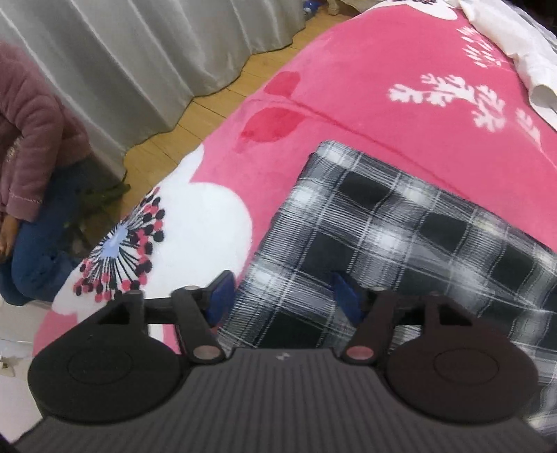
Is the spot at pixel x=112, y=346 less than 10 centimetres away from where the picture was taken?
Yes

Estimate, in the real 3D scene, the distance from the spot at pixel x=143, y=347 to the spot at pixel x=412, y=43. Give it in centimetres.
Approx. 35.9 centimetres

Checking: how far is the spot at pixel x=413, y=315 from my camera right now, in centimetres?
Approx. 8.2 centimetres

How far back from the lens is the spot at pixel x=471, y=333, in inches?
Approx. 2.4 inches

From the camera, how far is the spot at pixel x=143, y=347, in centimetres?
Approx. 5.8 centimetres

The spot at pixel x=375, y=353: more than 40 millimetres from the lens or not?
Yes

